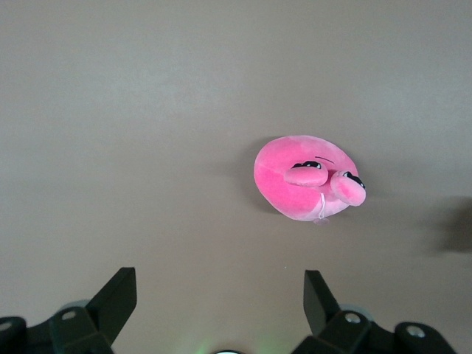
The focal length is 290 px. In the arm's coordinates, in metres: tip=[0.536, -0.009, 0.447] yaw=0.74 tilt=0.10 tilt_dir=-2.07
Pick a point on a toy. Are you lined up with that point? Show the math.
Toy: at (307, 177)
Where the gripper would land: (254, 183)
Offset right in the image ≈ 0.083 m
Offset up in the image ≈ 0.036 m
Image right, in the arm's axes = (cos(yaw), sin(yaw)) = (cos(0.74), sin(0.74)) = (0.738, 0.674)
Image up, in the arm's axes = (-sin(yaw), cos(yaw)) = (-0.674, 0.738)
Move = offset right × image right + offset up × image up = 0.083 × (0.738, 0.674) + 0.036 × (-0.674, 0.738) = (0.037, 0.083) m
New position = tip + move = (0.536, -0.009) + (0.037, 0.083) = (0.573, 0.074) m
Distance to move = √(0.037² + 0.083²) = 0.091 m
Lined up (within 0.02 m)? 0.091 ≥ 0.02, so no
